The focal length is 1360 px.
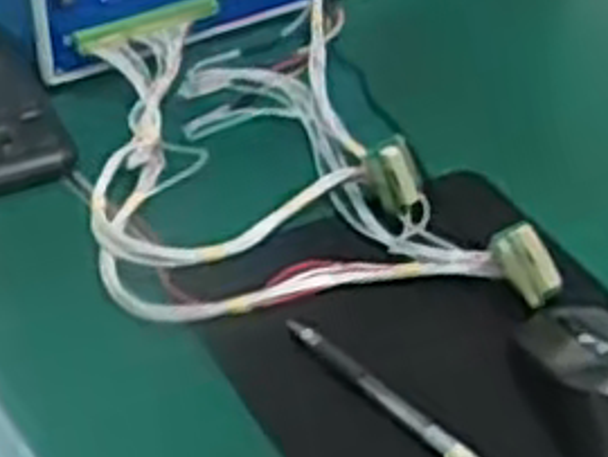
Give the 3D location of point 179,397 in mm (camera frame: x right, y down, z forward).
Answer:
(-60, 80, 657)

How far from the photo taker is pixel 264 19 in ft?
2.93

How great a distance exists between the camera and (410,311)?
2.236 ft

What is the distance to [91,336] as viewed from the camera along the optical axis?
2.253 feet

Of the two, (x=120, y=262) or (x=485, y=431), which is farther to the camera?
(x=120, y=262)

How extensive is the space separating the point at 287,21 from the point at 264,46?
22 mm

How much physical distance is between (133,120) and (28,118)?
6.3 centimetres

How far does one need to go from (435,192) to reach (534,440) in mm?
187

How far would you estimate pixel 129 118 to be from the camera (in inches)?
31.94

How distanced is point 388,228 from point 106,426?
19.5 cm

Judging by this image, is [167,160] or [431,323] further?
[167,160]

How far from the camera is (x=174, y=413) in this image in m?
0.65

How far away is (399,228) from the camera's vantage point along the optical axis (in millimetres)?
748

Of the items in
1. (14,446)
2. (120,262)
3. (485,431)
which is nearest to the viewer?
(14,446)

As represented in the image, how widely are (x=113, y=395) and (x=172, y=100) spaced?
226 mm

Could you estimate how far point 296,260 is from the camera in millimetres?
712

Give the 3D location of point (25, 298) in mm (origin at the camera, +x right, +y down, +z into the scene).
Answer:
(-143, 36, 703)

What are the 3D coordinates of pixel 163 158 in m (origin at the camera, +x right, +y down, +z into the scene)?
(-0.080, -0.040, 0.776)

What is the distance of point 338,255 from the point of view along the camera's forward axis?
2.342 feet

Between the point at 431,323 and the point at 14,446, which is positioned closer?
the point at 14,446

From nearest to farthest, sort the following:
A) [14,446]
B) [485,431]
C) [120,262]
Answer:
[14,446] < [485,431] < [120,262]

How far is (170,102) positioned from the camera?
32.51 inches

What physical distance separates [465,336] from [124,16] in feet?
1.04
